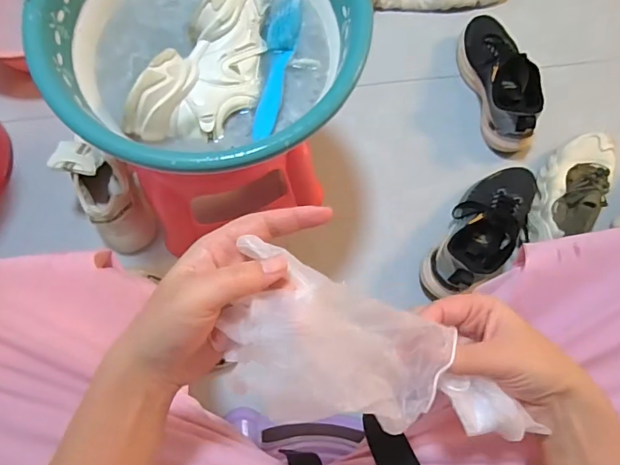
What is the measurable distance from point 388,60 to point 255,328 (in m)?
0.83

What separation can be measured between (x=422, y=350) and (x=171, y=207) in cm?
47.9

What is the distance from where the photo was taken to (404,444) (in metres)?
0.38

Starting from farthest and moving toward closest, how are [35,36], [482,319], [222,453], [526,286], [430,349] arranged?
[35,36] > [526,286] > [222,453] > [482,319] > [430,349]

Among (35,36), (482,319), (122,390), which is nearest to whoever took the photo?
(122,390)

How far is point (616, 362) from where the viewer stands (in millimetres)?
356

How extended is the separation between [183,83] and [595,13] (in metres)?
0.92

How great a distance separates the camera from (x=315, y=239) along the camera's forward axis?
803 millimetres

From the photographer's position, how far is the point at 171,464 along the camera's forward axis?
34.2cm

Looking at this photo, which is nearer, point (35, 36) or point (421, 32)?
point (35, 36)

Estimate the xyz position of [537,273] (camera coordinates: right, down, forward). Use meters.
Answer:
(0.200, 0.036, 0.406)

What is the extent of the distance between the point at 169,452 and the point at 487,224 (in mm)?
641

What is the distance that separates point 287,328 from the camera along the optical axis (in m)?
0.25

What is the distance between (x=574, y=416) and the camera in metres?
0.30

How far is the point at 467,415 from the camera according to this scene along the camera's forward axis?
11.69 inches

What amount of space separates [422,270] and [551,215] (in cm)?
23.3

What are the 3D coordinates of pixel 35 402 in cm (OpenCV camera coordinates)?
(-21.4, 13.3, 35.1)

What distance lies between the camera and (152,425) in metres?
0.28

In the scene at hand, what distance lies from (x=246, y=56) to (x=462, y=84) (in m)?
0.56

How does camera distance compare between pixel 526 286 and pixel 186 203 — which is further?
pixel 186 203

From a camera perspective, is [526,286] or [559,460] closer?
[559,460]

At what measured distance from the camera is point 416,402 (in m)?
0.29

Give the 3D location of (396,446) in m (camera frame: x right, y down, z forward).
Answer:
(0.072, 0.179, 0.380)
